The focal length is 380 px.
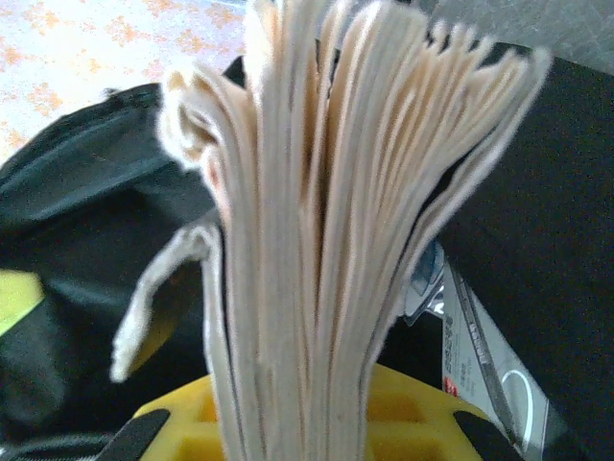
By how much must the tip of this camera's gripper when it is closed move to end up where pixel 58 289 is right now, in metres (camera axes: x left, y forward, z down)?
(0.138, 0.109, -0.001)

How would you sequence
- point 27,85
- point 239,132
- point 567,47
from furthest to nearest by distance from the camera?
point 27,85, point 567,47, point 239,132

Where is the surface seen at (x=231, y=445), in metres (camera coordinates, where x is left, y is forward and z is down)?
(0.012, 0.058, 0.034)

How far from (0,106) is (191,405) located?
784 millimetres

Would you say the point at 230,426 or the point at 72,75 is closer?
the point at 230,426

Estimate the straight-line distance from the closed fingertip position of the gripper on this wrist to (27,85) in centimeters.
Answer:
78.2

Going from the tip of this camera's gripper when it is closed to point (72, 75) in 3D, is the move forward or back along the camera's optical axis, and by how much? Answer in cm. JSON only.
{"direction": "forward", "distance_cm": 57.3}

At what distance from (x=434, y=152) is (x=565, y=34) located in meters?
0.26

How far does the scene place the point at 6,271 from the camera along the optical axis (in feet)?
0.62

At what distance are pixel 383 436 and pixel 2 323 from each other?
8.06 inches

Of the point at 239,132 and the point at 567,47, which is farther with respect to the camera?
the point at 567,47

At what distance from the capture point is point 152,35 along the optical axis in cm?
72.2

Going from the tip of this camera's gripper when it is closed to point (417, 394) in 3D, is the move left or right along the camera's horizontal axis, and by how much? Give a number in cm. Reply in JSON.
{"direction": "right", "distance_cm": 2.0}

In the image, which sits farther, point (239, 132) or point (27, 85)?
point (27, 85)

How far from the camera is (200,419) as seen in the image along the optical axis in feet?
0.20

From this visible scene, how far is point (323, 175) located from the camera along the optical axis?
6.0cm

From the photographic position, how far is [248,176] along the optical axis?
0.185ft

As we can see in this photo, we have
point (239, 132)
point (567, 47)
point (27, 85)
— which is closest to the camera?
point (239, 132)

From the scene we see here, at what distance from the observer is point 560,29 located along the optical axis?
24.8 cm

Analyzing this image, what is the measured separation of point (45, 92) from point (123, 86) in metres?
0.12

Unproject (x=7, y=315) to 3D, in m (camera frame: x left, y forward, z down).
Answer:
(0.149, 0.183, 0.043)

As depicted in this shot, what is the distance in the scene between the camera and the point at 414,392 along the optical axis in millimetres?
70

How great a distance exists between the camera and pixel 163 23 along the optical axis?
2.400 feet

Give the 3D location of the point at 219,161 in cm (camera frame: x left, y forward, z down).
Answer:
(1.4, 5.6, -1.0)

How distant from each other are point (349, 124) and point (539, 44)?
0.918 feet

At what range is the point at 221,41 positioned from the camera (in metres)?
0.78
